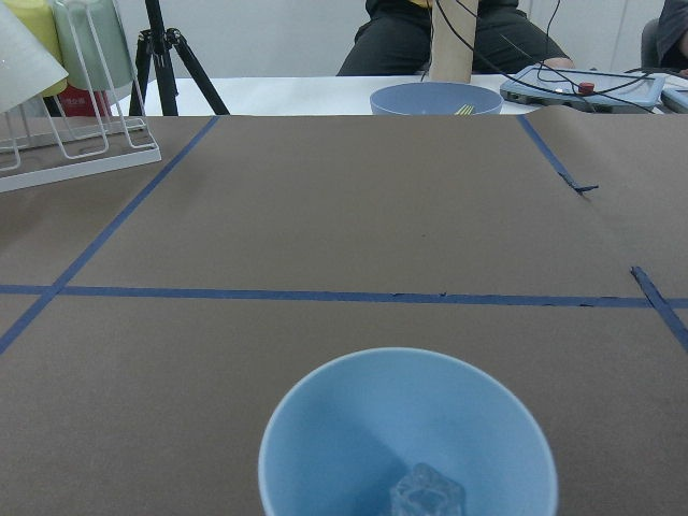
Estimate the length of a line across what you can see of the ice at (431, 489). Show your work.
Real size: about 2.5 cm
Opposite edges: (391, 489), (463, 489)
Size in the image = 463 - 391 = 72 px
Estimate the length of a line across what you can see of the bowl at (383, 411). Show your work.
Real size: about 7.5 cm
Opposite edges: (264, 432), (542, 432)
Size in the image = 542 - 264 = 278 px
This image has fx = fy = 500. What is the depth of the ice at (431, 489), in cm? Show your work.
Distance = focal length * real size / size in the image = 500 * 2.5 / 72 = 17.4 cm
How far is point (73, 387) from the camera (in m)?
0.27
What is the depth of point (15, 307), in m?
0.33
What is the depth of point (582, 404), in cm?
25.1
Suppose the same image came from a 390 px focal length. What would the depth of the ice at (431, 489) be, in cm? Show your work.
Distance = focal length * real size / size in the image = 390 * 2.5 / 72 = 13.5 cm
